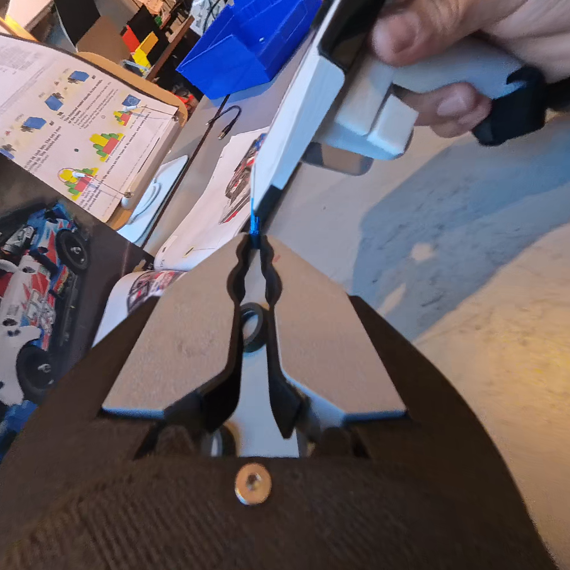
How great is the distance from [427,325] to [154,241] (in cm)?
45.8

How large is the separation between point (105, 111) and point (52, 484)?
645mm

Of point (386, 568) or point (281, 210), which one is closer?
point (386, 568)

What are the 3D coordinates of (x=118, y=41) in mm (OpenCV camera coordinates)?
(-1008, -1479, 1704)

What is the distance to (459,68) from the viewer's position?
15.1 centimetres

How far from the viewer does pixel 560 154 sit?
0.200 m

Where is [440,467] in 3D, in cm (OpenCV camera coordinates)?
(2.7, 3.2, 6.1)

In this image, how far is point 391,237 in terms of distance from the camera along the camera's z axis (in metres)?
0.242

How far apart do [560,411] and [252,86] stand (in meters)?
0.674

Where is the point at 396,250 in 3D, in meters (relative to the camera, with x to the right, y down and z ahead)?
(0.080, -0.027, 0.234)

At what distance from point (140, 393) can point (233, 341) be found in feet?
0.081

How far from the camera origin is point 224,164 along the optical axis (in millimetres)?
488

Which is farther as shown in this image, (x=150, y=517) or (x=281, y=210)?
(x=281, y=210)

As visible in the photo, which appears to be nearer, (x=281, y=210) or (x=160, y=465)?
(x=160, y=465)

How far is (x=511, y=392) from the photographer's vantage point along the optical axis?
0.162 meters

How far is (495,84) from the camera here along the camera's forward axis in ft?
0.528

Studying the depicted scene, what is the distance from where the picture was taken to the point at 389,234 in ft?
0.802

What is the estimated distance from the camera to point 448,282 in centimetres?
20.3

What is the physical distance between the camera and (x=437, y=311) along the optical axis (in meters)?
0.198

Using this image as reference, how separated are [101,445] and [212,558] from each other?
1.13 inches
